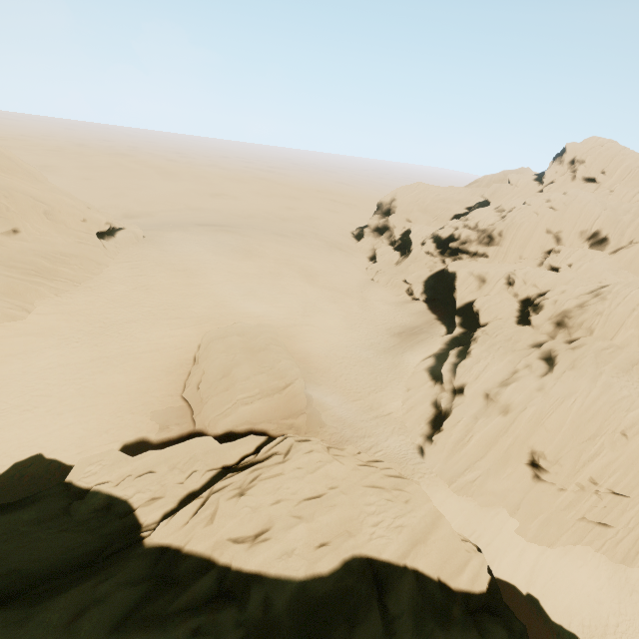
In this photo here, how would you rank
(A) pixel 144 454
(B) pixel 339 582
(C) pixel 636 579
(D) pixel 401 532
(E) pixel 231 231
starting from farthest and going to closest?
(E) pixel 231 231 → (C) pixel 636 579 → (A) pixel 144 454 → (D) pixel 401 532 → (B) pixel 339 582

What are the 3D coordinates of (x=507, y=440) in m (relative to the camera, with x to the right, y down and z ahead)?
(13.57, 8.74, 23.03)

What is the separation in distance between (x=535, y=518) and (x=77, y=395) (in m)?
32.7

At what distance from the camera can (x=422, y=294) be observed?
4931 centimetres

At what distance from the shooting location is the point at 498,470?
23.0 m

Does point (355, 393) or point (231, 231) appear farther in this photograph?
point (231, 231)

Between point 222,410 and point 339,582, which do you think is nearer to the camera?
point 339,582

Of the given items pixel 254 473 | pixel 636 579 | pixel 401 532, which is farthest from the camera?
pixel 636 579

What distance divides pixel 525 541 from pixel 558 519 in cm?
273

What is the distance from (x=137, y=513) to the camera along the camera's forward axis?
1096 cm

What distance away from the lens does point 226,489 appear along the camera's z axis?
10.3m

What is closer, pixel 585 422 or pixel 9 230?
pixel 585 422

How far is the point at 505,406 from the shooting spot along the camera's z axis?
23.9 m

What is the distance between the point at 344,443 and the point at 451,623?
16.7 meters

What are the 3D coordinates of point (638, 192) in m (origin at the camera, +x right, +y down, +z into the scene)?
(41.97, -16.75, 42.03)

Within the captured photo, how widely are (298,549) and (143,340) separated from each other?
2396 centimetres

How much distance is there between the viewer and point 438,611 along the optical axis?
913cm

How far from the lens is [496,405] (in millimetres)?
24469

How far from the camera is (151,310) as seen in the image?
2992cm

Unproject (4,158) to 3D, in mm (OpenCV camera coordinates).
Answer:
(-28808, -14746, 29219)

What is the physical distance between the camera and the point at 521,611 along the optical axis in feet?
62.2

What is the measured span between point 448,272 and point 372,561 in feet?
140

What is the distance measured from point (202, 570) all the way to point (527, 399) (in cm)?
2360
